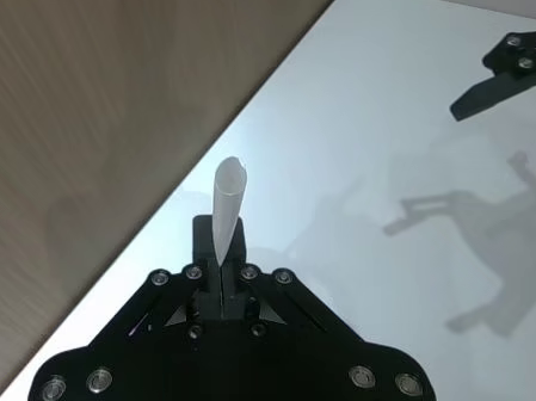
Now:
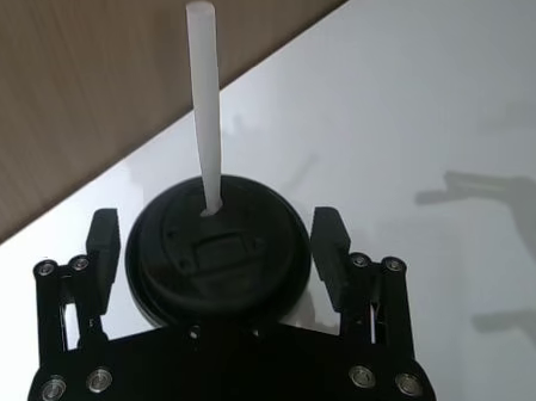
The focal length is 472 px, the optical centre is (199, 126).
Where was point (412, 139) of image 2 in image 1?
[371, 174]
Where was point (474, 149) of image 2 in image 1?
[422, 173]
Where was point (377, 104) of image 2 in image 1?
[338, 147]
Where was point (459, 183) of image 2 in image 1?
[413, 207]
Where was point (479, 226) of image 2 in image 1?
[435, 242]
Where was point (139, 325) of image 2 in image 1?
hidden
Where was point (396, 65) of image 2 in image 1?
[347, 106]
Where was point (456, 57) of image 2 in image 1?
[395, 87]
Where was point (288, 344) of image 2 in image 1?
on the gripper
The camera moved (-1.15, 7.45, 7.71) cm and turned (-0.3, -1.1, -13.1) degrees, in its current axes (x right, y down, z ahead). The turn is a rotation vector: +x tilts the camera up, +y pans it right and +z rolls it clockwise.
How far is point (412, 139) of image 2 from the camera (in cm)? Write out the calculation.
In image 1: (371, 174)
Lens distortion: small
With the camera's turn undone = (371, 174) rotated by (0.3, 1.1, 13.1) degrees = (366, 211)
Shift in y = 211 − 139 = 72 px
Pixels from centre = 211 − 126 = 85 px
Depth = (focal length × move down − pixels from centre × move ahead) ÷ shift = (472 × 7.45 − 85 × 7.71) ÷ 72 = (3516.4 − 655.35) ÷ 72 = 2861.05 ÷ 72 = 39.7 cm
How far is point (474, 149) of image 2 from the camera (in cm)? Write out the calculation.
In image 1: (422, 173)
Lens distortion: small
With the camera's turn undone = (422, 173) rotated by (0.3, 1.1, 13.1) degrees = (417, 222)
Shift in y = 222 − 149 = 73 px
Pixels from centre = 222 − 126 = 96 px
Depth = (focal length × move down − pixels from centre × move ahead) ÷ shift = (472 × 7.45 − 96 × 7.71) ÷ 73 = (3516.4 − 740.16) ÷ 73 = 2776.24 ÷ 73 = 38.0 cm
